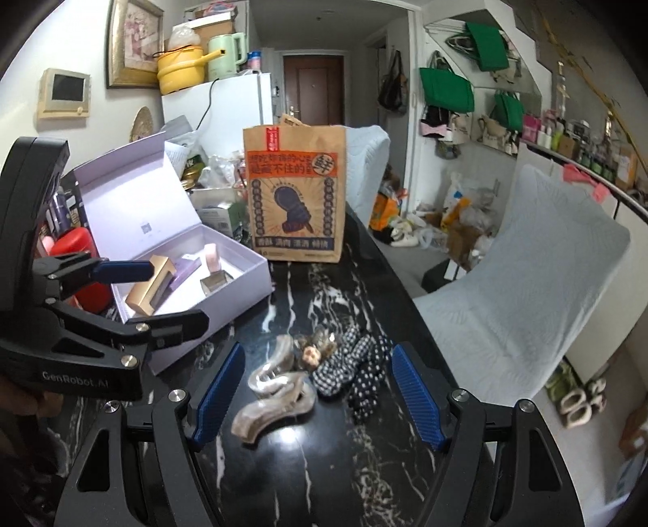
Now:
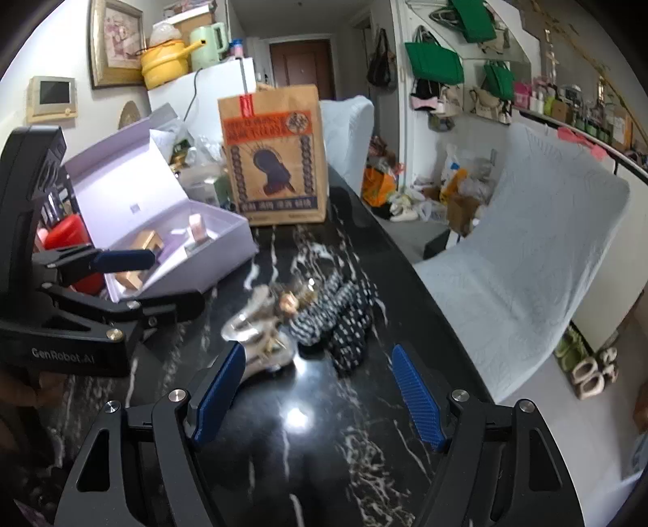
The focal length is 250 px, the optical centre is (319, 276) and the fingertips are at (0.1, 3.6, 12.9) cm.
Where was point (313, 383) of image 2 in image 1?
[332, 428]
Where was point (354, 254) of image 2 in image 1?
[368, 302]
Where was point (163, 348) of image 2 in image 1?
[180, 381]
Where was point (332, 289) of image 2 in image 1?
[350, 341]
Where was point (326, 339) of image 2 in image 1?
[344, 389]
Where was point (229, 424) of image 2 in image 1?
[254, 463]
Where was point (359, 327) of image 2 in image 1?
[376, 380]
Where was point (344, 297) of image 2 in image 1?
[362, 350]
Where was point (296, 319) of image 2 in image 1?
[319, 371]
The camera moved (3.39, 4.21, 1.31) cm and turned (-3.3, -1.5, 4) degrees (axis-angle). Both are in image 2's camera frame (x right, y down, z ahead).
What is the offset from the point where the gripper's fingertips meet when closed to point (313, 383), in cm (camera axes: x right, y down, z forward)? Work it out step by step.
Same point in image 1: (332, 428)
Lens distortion: too large to triangulate
Depth ≈ 21.0 cm
Right of the camera ≈ -0.5 cm
Down from the camera ≈ 9.5 cm
Offset = (right, down, depth) - fingertips = (-0.5, 9.5, 21.0) - (0.1, 3.6, 12.9) = (-0.6, 5.9, 8.1) cm
Would closing now pinch that exact spot? no
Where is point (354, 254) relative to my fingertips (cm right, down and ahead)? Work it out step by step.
Same point in image 1: (368, 302)
Lens distortion: small
Without the rotation = (368, 302) rotated by (3.3, 1.5, -4) degrees = (376, 284)
Shift in y = 284 - 254 = 30 px
Pixels from centre = 284 - 276 = 8 px
Depth = (focal length × move down - pixels from centre × move ahead) / shift = (250 × 4.21 - 8 × 1.31) / 30 = (1052.5 - 10.48) / 30 = 1042.02 / 30 = 34.7 cm
Right of the camera = (x - centre x) × depth / focal length = (354 - 319) × 34.7 / 250 = 4.9 cm
Down from the camera = (y - centre y) × depth / focal length = (254 - 276) × 34.7 / 250 = -3.1 cm
Offset = (right, down, depth) - fingertips = (4.9, -3.1, 34.7) - (0.1, 3.6, 12.9) = (4.8, -6.7, 21.8) cm
Would closing now pinch that exact spot? no
